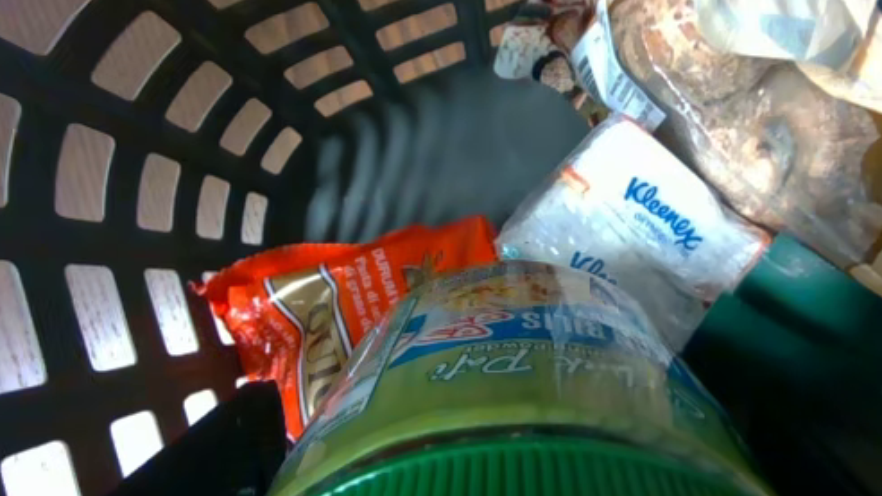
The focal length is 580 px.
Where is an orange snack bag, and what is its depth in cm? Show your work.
Location: (291, 321)
Edge pixels: (242, 365), (431, 230)
Apparent size = sqrt((431 - 242)^2 + (365 - 230)^2) = 232 px
Physical size ≈ 6.3 cm
Distance from the camera = focal length * physical size / apparent size = 580 * 6.3 / 232 = 15.8 cm
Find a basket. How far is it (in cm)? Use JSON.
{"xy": [138, 79], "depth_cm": 12.9}
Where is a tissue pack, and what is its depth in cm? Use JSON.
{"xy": [637, 237], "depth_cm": 14.2}
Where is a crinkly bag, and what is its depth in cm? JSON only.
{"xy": [766, 79], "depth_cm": 14.1}
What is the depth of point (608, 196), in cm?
14.3
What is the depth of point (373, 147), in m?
0.21
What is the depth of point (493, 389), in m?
0.07
